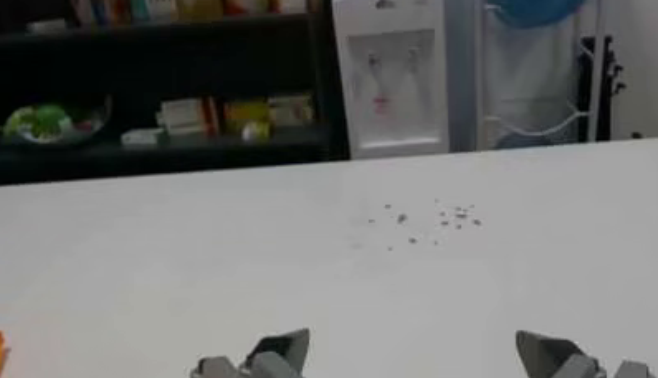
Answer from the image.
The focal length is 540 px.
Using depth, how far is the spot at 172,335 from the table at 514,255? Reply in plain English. Estimated: 26.6 centimeters.
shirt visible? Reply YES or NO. NO
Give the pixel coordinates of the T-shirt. I can't spot any T-shirt.
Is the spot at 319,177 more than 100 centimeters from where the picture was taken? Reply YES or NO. NO
